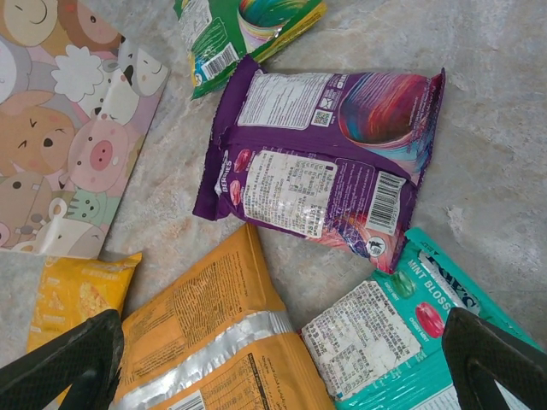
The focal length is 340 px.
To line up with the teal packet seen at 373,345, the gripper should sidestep right.
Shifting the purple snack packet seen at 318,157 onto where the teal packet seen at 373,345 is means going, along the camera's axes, 1.1 in right, 4.2 in down and 1.0 in back.
